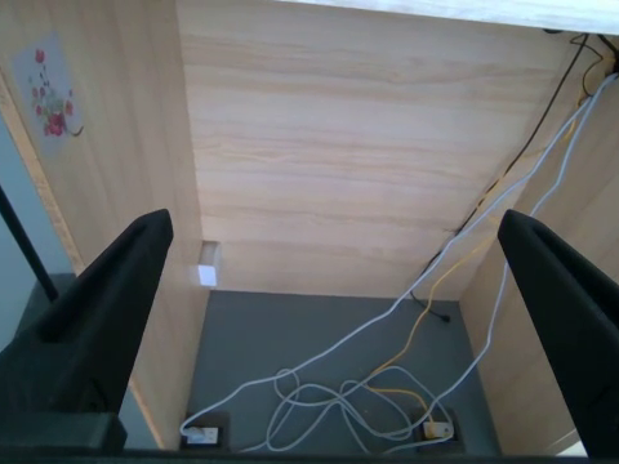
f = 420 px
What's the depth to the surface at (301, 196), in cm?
99.0 cm.

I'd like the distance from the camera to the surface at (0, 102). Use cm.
29.1 cm.

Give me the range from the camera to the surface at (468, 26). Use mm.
757 mm.

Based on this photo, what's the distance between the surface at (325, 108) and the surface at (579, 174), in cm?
50.7 cm.

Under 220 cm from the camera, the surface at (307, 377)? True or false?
True.

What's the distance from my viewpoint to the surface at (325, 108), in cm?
84.1 cm.

